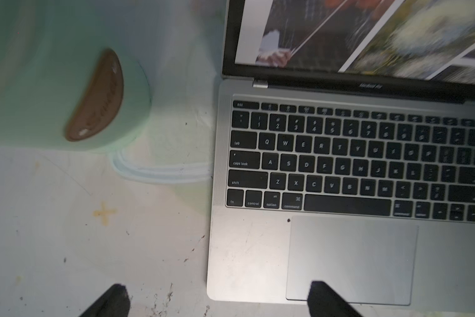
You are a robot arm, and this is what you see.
Question: How far is the pale green round cup @ (38, 79) from the end of the gripper fingers? A rough figure will do.
Answer: 0.11 m

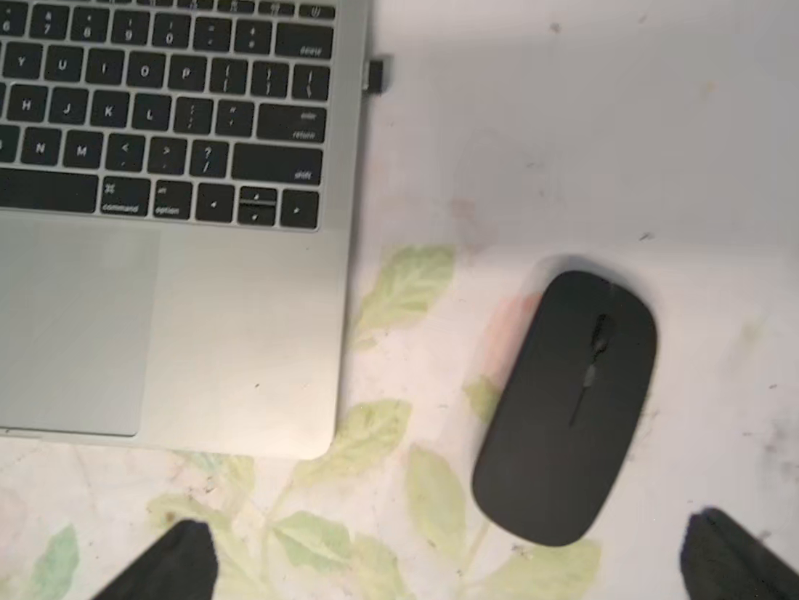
Question: How far is the black mouse @ (565, 406) from the end of the gripper fingers? A rough figure will do.
Answer: 0.13 m

